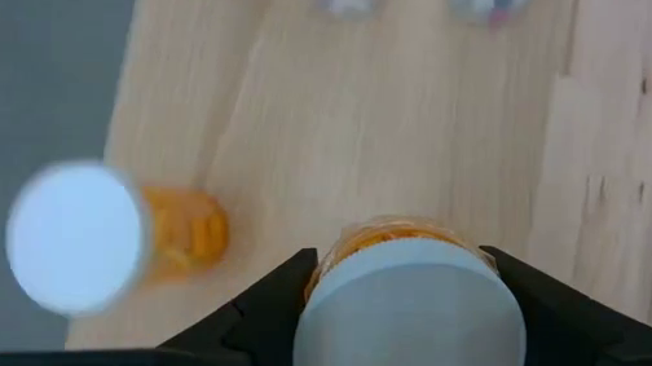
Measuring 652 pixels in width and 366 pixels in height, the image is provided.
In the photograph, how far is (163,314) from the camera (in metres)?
0.195

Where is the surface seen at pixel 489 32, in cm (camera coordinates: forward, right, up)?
(17.7, 7.1, 6.5)

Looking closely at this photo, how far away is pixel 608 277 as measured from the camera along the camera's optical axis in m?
0.284

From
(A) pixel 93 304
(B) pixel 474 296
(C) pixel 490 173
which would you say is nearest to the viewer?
(B) pixel 474 296

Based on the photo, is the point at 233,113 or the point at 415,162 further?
the point at 233,113

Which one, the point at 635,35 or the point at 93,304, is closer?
the point at 93,304

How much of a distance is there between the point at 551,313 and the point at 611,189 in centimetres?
28.3

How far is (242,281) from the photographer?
0.188m

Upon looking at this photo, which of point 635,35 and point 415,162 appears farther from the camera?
point 635,35

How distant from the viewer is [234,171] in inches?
7.66

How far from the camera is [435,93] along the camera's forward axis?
0.587 ft

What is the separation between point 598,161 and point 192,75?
281 millimetres

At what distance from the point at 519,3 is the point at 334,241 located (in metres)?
0.131

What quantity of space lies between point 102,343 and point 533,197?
0.286 m

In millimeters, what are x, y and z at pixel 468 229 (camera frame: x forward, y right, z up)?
(169, 59, -19)

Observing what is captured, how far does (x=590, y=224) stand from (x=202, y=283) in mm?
268

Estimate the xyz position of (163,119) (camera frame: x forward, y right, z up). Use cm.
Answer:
(20.5, -7.7, 3.0)

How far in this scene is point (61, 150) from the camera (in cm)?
114.1

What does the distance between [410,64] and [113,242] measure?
133 millimetres

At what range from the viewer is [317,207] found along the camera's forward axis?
0.605 feet

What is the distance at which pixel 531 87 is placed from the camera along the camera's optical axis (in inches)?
12.26

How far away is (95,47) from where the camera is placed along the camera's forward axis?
1.156m

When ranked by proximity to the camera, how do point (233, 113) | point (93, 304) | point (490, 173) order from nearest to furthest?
point (93, 304), point (490, 173), point (233, 113)
